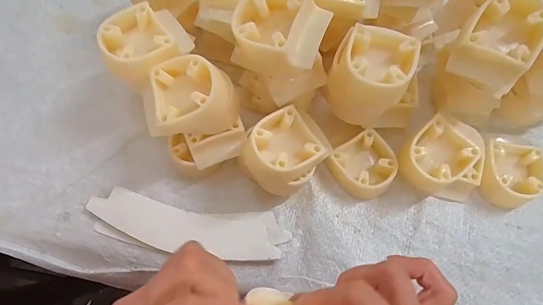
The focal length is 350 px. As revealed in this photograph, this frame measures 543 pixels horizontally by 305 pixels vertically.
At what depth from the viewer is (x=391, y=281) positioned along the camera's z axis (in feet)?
0.59

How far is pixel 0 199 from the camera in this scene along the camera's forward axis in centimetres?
28.1

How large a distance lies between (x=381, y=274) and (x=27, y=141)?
0.30m

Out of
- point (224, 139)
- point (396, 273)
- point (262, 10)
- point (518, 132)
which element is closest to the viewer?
point (396, 273)

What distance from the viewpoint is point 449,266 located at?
0.28 meters

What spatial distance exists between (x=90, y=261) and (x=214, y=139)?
0.14 m

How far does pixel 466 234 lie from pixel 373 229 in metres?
0.07

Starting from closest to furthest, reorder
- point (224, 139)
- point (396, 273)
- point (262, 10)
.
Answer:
point (396, 273), point (262, 10), point (224, 139)

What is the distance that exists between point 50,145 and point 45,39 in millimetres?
112

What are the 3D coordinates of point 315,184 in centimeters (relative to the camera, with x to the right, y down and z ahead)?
(3.7, 2.7, 29.9)

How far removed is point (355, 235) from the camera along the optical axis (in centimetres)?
28.7

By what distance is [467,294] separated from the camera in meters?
0.28

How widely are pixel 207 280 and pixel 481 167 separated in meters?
0.24

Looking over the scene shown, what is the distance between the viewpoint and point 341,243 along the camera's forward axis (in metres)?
0.28

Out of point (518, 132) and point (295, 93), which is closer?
point (295, 93)

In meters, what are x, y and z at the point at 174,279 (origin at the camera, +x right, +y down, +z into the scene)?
(-0.047, 0.062, 0.166)

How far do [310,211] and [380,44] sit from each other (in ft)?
0.45

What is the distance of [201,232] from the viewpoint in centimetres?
27.8

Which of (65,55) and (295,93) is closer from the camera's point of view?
(295,93)

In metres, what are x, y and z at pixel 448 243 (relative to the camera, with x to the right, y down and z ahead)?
(0.142, 0.074, 0.288)

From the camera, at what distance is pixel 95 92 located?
319 mm

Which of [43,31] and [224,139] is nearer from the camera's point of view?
[224,139]

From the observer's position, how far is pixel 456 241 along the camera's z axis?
0.29 metres
